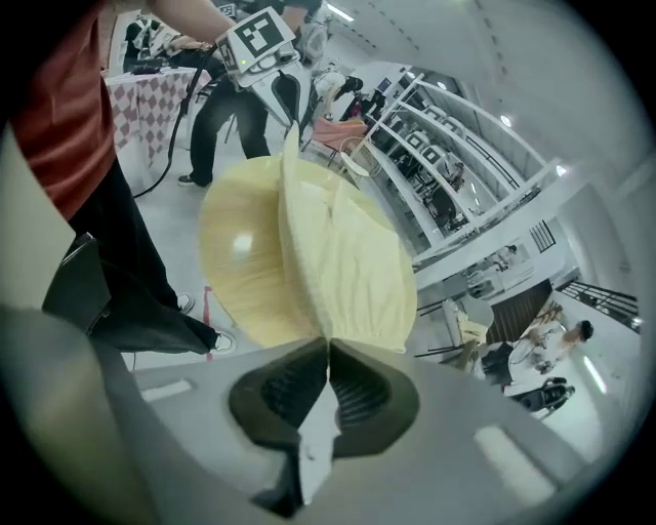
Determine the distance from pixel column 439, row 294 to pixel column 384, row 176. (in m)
2.60 metres
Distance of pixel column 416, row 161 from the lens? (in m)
2.07 metres
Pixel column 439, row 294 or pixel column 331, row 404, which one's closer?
pixel column 331, row 404
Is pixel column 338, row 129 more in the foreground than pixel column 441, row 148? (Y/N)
N
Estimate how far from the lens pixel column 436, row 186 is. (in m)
1.83 metres
